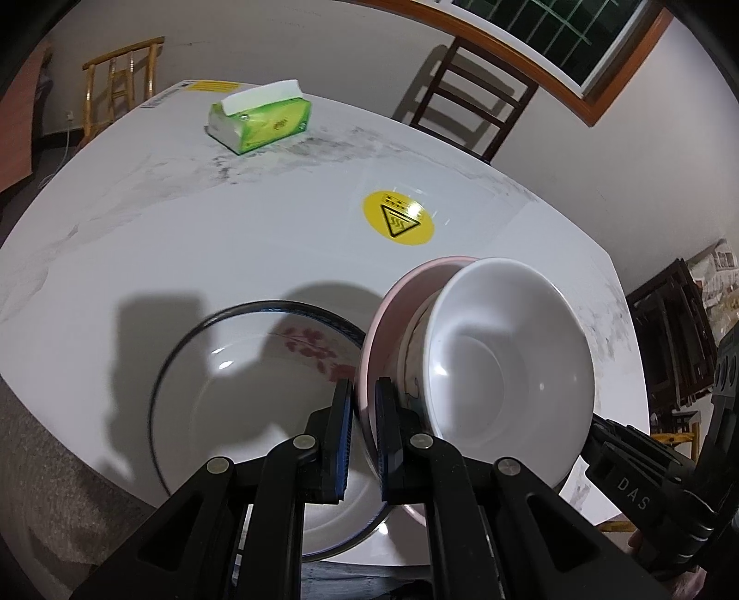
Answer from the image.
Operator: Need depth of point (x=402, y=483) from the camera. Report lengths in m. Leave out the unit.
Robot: 0.065
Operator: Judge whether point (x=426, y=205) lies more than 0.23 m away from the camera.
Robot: Yes
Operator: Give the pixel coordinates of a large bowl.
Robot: (x=240, y=379)
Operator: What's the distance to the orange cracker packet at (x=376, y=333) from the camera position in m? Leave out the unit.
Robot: Can't see any orange cracker packet
